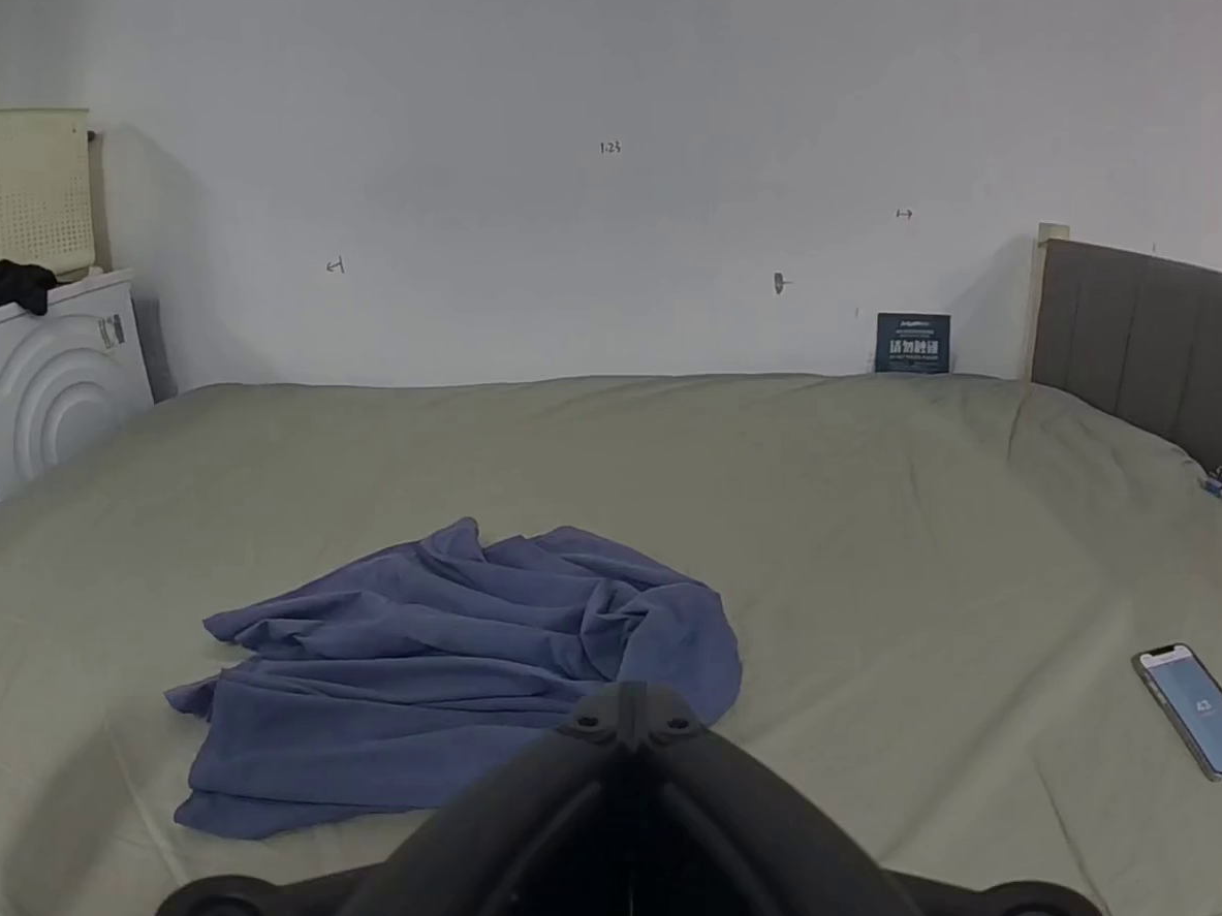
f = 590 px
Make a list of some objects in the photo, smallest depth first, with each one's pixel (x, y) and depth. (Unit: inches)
blue cloth: [396, 677]; 14.5 in
dark blue sign: [905, 343]; 46.7 in

